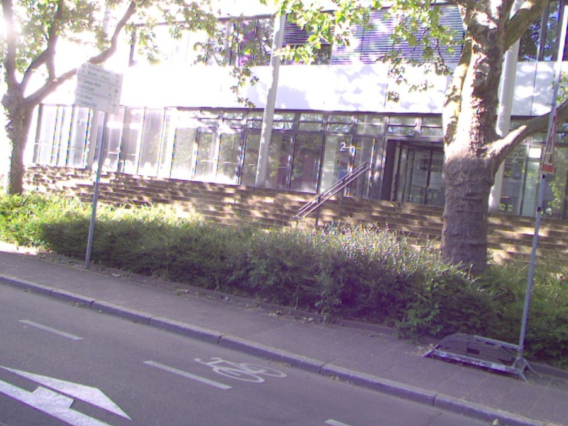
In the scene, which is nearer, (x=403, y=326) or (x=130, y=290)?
(x=403, y=326)

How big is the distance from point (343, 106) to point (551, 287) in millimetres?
15073

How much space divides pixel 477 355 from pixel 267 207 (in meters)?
11.8

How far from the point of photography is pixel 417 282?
851 centimetres

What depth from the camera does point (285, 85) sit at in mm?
24731

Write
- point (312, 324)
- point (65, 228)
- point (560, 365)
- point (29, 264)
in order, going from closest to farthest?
point (560, 365) < point (312, 324) < point (29, 264) < point (65, 228)

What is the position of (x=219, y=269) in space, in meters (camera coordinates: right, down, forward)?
(-1.05, 0.88, 10.05)

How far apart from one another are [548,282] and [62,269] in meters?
8.01

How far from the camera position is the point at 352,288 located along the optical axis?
8.98m

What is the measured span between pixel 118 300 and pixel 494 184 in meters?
5.57

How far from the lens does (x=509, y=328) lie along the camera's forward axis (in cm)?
775

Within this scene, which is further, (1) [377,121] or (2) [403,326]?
(1) [377,121]

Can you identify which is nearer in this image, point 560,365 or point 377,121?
point 560,365

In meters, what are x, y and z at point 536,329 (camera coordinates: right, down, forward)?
(3.06, 1.36, 7.59)

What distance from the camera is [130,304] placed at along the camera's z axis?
8.76 meters

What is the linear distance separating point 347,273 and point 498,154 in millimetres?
2615

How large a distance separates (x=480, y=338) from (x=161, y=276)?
543 cm

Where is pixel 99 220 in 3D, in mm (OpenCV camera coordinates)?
(-3753, 138, 12577)

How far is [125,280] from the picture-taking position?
34.7 ft

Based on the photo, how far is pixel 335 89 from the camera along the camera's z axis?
77.3 feet

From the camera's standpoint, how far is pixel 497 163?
8663 mm

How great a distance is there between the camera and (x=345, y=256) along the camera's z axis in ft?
29.4

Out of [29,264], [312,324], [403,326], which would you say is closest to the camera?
[403,326]
